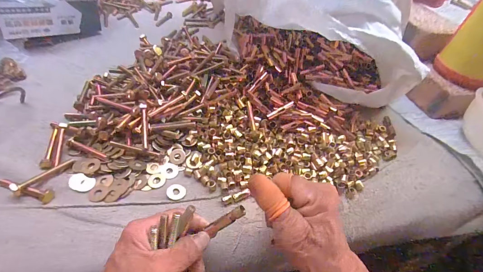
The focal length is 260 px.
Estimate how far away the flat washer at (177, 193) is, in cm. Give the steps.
Edges: (166, 192), (186, 192)
True span ≈ 2.4 cm
Apparent span = 186 − 166 = 20 px
Distance from the camera = focal length × true span / apparent span = 260 × 2.4 / 20 = 31.2 cm
